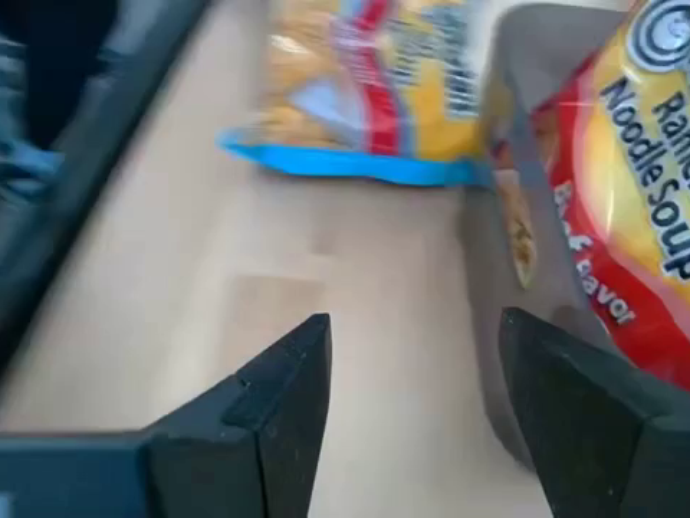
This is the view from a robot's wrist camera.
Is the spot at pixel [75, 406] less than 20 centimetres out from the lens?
yes
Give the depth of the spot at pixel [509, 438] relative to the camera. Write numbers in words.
fourteen centimetres
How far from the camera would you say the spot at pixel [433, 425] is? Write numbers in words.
fourteen centimetres
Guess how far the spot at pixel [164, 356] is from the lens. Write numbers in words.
fifteen centimetres
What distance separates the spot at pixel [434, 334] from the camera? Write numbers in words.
sixteen centimetres
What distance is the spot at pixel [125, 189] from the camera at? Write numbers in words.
twenty centimetres
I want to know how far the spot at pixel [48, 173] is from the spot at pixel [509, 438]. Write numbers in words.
twenty centimetres
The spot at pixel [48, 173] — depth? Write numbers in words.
twenty centimetres
